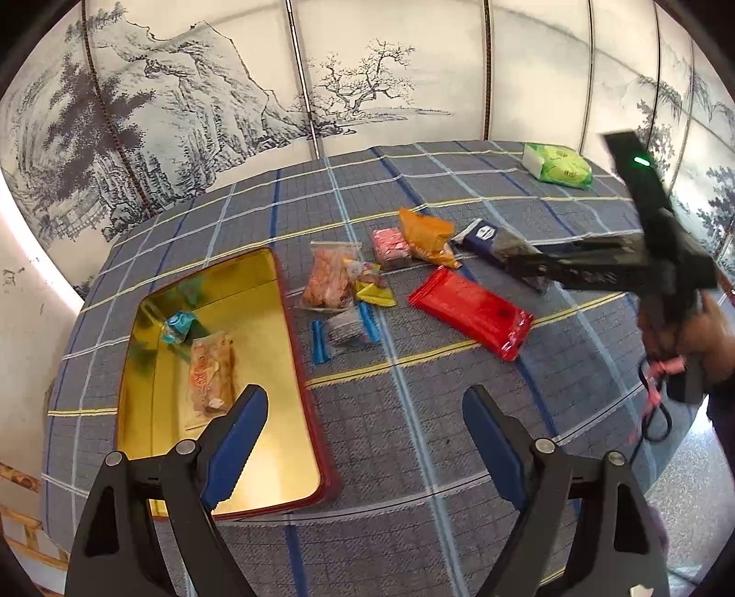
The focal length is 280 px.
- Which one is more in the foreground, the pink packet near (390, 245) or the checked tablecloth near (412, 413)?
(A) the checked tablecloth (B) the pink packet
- (A) the checked tablecloth
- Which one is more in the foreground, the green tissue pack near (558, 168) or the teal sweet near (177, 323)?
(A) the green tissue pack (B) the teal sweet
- (B) the teal sweet
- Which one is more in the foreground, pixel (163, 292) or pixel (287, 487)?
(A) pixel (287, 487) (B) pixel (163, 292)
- (A) pixel (287, 487)
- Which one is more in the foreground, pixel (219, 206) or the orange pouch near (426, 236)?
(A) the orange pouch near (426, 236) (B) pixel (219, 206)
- (A) the orange pouch near (426, 236)
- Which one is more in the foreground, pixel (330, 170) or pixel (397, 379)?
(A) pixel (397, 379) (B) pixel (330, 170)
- (A) pixel (397, 379)
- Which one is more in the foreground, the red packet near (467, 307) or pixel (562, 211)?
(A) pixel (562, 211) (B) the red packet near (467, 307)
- (B) the red packet near (467, 307)
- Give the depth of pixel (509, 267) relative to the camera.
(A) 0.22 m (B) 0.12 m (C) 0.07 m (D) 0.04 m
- (A) 0.22 m
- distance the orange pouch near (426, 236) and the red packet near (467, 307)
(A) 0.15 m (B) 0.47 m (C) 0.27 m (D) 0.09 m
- (D) 0.09 m
